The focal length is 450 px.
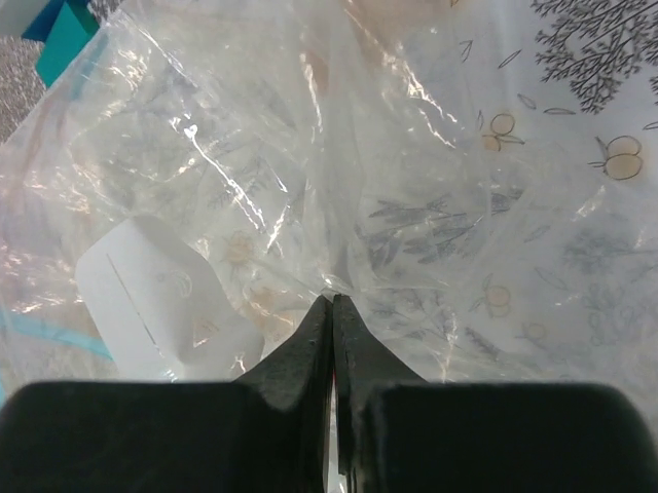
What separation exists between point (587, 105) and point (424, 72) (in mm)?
61

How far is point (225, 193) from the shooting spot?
0.238 meters

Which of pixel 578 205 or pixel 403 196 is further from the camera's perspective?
pixel 403 196

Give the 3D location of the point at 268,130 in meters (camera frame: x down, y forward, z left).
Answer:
(-0.057, 0.219, 0.029)

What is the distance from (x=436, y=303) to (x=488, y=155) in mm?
67

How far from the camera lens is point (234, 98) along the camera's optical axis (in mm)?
224

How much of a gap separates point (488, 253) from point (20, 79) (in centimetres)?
32.2

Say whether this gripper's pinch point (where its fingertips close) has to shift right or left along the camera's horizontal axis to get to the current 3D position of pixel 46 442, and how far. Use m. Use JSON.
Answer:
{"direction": "left", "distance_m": 0.022}

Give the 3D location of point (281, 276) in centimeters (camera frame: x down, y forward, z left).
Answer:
(1.6, 23.0, 2.5)

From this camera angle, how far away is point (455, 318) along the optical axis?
0.192m

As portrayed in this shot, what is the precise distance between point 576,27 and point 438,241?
0.091m

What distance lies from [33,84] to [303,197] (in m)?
0.218

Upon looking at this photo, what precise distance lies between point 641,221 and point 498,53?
79mm

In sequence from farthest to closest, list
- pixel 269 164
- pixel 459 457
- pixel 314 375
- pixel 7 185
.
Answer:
pixel 7 185 → pixel 269 164 → pixel 314 375 → pixel 459 457

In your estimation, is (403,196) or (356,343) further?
(403,196)

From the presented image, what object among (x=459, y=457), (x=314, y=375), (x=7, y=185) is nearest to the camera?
(x=459, y=457)

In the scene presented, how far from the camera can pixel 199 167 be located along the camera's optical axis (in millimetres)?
244

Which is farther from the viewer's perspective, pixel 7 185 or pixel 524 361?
pixel 7 185

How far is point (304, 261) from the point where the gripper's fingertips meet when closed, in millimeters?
76

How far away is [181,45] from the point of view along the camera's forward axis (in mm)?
231

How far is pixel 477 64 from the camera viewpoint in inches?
6.63

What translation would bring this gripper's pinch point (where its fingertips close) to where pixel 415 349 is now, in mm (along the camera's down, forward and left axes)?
(28, 55, -38)

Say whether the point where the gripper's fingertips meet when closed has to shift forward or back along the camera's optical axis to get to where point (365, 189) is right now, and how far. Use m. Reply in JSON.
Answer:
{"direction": "forward", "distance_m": 0.051}

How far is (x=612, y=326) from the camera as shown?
0.164 metres

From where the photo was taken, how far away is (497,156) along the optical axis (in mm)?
172

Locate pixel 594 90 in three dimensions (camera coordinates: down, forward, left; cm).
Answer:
(-5.4, 15.2, -9.2)

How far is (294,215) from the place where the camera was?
0.221m
